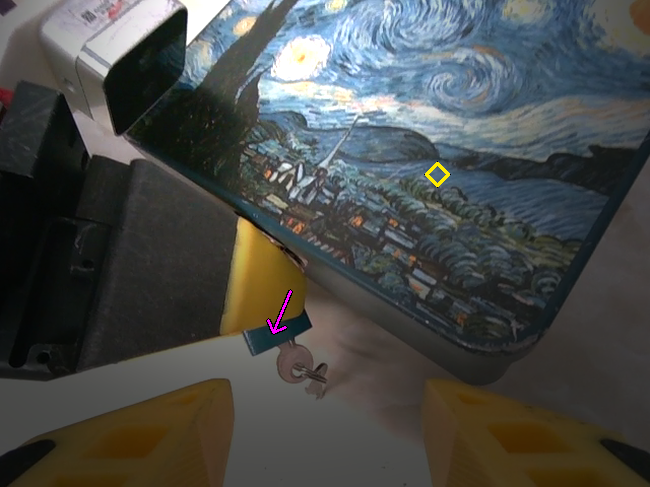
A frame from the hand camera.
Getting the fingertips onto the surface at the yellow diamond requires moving 3.2 cm right, 4.1 cm up and 4.4 cm forward.
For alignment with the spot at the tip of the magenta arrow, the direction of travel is left.
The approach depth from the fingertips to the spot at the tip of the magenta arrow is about 4.1 cm.
